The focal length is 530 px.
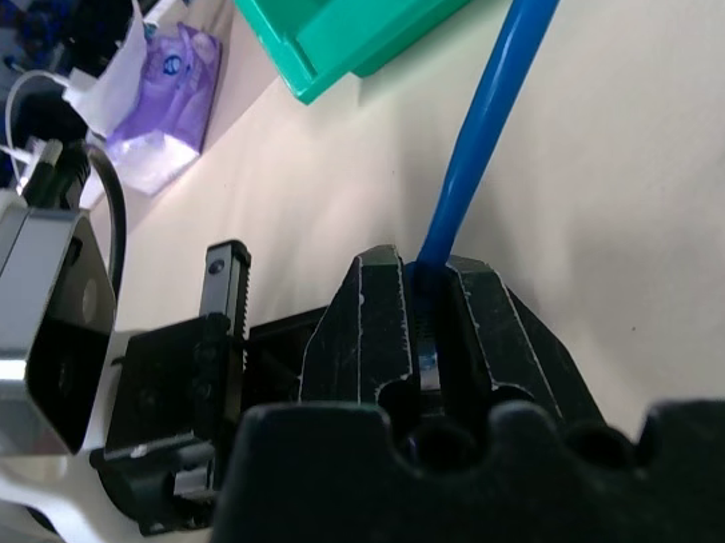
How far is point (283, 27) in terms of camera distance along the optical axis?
0.214m

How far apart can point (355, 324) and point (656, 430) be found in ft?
0.129

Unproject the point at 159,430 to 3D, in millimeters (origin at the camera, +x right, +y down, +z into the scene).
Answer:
(-48, 37, 125)

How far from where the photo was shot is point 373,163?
0.734 feet

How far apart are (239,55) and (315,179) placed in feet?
0.640

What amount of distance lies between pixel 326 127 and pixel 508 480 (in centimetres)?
23.3

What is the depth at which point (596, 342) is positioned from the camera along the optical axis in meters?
0.125

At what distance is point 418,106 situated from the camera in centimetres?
21.3

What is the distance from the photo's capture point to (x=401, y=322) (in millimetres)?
75

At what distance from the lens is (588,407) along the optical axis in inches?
2.66

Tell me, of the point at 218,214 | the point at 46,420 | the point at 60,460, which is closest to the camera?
the point at 46,420

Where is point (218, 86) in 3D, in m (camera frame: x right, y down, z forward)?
(-0.112, -0.144, 0.405)

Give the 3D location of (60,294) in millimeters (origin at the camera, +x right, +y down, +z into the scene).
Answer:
(-58, 4, 102)

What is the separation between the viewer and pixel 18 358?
3.57 inches

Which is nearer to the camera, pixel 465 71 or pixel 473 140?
pixel 473 140

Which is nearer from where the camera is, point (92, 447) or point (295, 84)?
point (92, 447)

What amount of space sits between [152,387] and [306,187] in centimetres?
14.6

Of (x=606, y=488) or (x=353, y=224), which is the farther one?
(x=353, y=224)

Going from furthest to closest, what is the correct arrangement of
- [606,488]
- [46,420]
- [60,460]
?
1. [60,460]
2. [46,420]
3. [606,488]

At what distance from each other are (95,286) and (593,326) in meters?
0.119

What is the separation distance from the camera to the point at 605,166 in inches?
5.56

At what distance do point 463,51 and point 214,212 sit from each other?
191mm

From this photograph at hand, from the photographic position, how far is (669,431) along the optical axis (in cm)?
5.5
